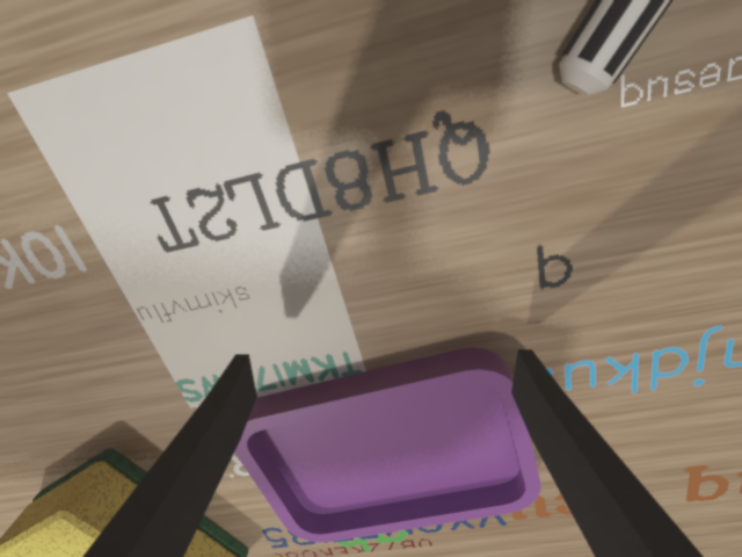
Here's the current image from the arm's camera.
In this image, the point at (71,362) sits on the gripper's left.
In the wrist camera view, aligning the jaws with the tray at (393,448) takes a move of 0.5 cm right and 5.6 cm down.
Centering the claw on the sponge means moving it 11.6 cm left and 7.2 cm down.
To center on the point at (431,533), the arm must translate right.
